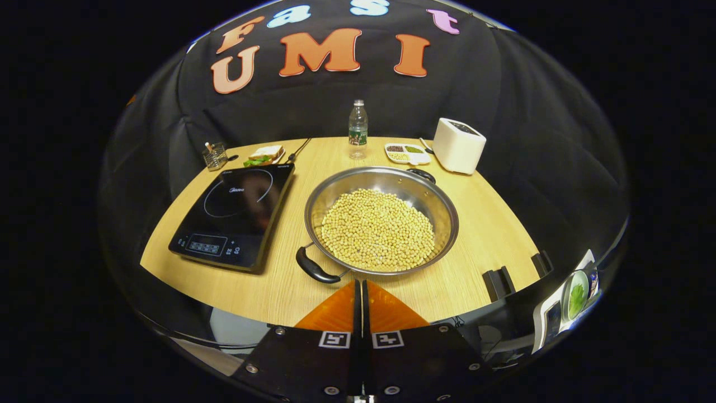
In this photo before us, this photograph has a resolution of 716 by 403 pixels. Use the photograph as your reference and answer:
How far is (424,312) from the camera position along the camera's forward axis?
0.21 meters

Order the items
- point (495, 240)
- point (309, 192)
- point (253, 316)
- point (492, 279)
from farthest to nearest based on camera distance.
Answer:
point (309, 192)
point (495, 240)
point (492, 279)
point (253, 316)

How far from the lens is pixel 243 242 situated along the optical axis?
0.834ft

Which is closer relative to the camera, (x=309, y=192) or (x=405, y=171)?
(x=405, y=171)

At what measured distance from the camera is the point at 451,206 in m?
0.28

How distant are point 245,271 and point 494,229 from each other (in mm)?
538

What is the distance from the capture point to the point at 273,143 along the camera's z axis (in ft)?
2.42

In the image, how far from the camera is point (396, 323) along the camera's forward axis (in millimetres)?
80

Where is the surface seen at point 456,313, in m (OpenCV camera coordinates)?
(0.152, 0.190, 0.198)

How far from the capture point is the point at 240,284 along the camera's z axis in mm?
232

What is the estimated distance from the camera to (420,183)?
35.0cm

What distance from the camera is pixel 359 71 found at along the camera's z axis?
53.6 cm

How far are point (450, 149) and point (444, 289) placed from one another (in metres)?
0.45

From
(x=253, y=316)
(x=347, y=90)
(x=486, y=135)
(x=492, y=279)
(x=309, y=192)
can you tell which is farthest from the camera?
(x=486, y=135)

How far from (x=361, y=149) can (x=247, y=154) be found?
0.51 meters

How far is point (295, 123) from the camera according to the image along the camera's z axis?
2.367 ft

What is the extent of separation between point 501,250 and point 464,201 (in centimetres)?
18.0

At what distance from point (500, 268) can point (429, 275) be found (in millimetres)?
167

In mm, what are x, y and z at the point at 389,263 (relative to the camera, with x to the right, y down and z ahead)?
(50, 105, 268)

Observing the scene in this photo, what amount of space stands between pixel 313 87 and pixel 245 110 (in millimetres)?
374

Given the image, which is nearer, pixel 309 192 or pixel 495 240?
pixel 495 240

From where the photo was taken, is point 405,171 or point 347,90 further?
point 347,90

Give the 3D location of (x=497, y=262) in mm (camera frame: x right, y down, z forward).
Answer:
(282, 130, 265)
